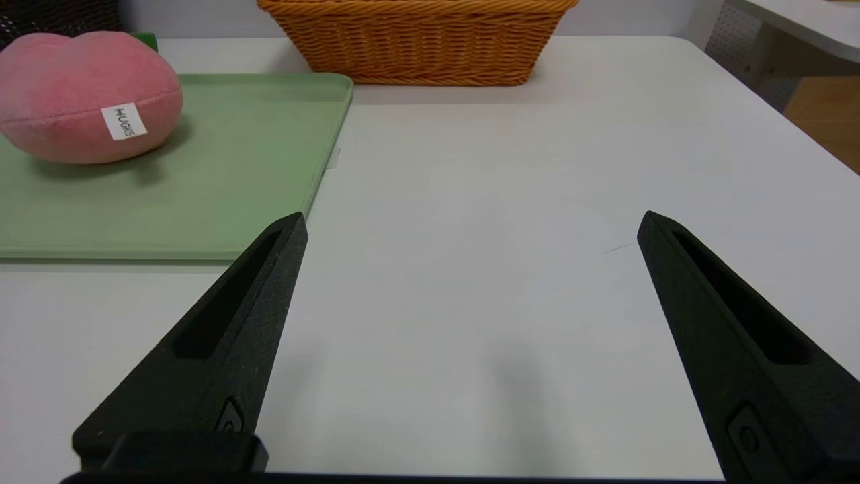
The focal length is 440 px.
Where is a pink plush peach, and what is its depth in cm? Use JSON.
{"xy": [91, 89], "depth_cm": 28.9}
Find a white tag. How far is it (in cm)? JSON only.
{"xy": [121, 115], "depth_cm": 29.4}
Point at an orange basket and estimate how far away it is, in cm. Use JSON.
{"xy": [428, 42], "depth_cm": 40.8}
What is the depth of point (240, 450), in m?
0.056
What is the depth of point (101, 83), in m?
0.292
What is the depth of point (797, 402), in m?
0.064
